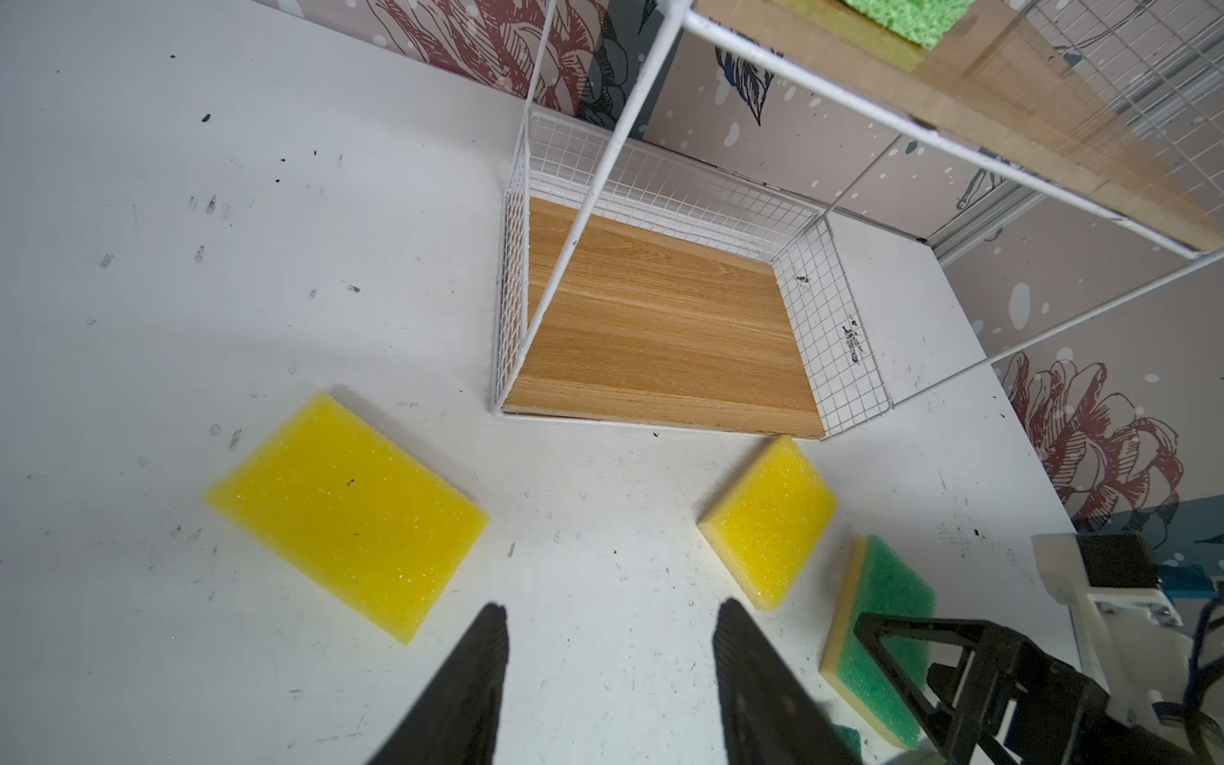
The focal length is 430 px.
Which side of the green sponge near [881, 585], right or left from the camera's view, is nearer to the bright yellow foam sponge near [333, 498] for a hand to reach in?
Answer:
left
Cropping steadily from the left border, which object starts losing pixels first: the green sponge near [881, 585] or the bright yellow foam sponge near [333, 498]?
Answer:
the bright yellow foam sponge
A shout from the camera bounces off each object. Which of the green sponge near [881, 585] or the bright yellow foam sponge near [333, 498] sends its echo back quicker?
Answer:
the bright yellow foam sponge
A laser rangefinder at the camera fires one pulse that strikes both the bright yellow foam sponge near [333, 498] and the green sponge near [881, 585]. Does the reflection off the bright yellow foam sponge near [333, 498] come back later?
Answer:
no
